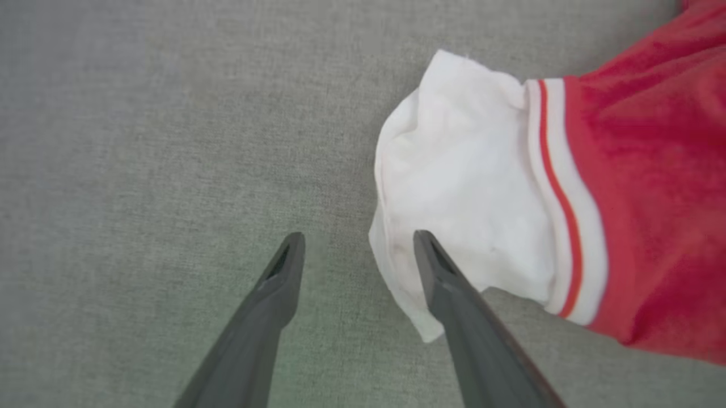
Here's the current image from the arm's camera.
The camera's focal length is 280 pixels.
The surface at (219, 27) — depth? 149 mm
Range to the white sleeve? 117 mm
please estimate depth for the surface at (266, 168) 129 mm
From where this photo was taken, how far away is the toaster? I can't tell, because I don't see any toaster.
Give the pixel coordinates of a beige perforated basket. I can't find the beige perforated basket in this picture.
